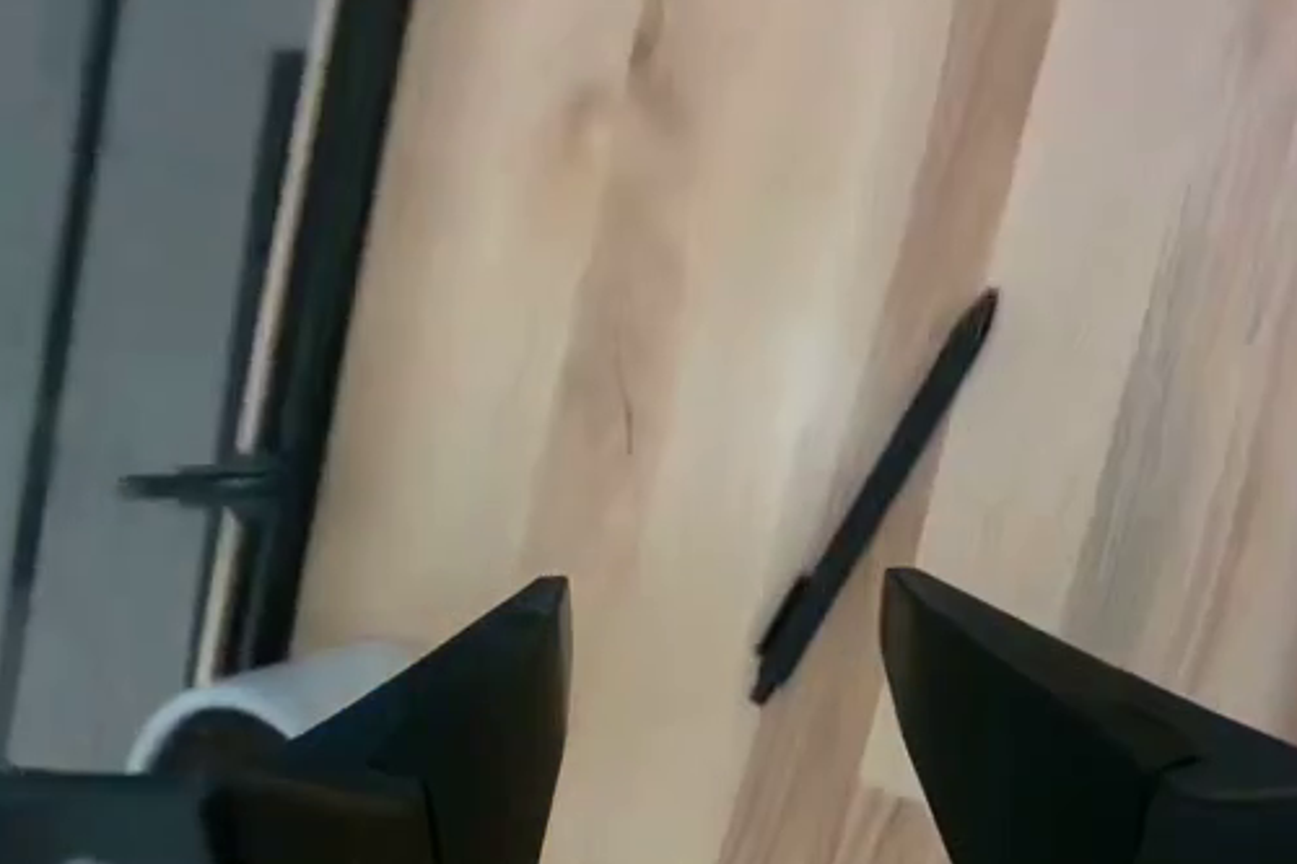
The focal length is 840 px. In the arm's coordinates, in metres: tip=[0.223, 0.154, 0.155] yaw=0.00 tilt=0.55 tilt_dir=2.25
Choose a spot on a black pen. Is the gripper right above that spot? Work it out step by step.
Black pen: at (810, 598)
Spot straight below the gripper: (869, 558)
Gap right in the picture ≈ -0.018 m
Gap up in the picture ≈ -0.013 m
Picture right, in the arm's axes = (cos(yaw), sin(yaw)) = (cos(0.00), sin(0.00)) = (1.000, 0.000)
Picture up, in the arm's axes = (-sin(yaw), cos(yaw)) = (0.000, 1.000)
Move = gap right × picture right + gap up × picture up = -0.018 × (1.000, 0.000) + (-0.013) × (0.000, 1.000) = (-0.018, -0.013) m
Target = tip + move = (0.223, 0.154) + (-0.018, -0.013) = (0.205, 0.141) m
Length of the move = √((-0.018)² + (-0.013)²) = 0.022 m
Lined up (within 0.02 m)? 0.022 ≥ 0.02, so no
